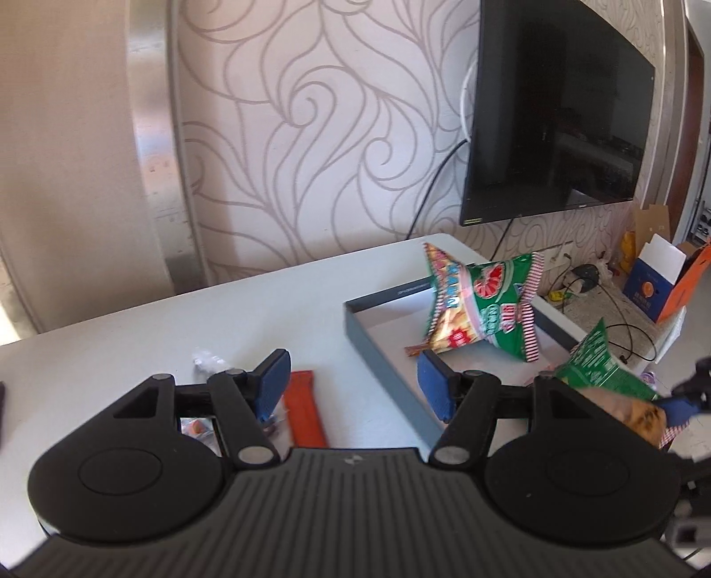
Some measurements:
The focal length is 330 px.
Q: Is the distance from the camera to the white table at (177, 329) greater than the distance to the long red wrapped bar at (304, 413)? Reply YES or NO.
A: YES.
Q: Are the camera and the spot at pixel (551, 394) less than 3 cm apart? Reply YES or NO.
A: NO.
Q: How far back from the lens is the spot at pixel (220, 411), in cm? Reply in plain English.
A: About 7.7 cm from the camera.
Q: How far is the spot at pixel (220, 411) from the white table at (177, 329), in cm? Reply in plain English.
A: They're about 30.0 cm apart.
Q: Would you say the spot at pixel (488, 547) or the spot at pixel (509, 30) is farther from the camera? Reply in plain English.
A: That would be the spot at pixel (509, 30).
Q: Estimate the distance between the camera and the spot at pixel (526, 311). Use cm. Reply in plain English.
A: 30.1 cm, roughly.
